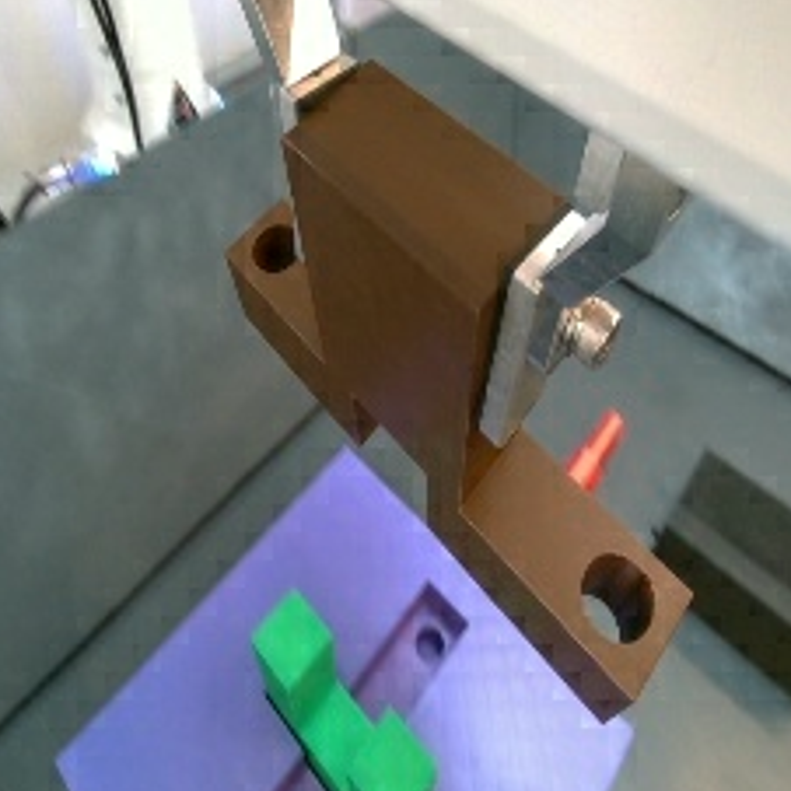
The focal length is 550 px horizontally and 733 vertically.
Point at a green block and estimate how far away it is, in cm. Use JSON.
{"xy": [292, 649], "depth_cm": 27.7}
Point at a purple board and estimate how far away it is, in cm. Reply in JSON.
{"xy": [190, 768], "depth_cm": 29.9}
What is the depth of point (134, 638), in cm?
39.4
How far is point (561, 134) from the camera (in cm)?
62.0
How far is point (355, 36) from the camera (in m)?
0.526
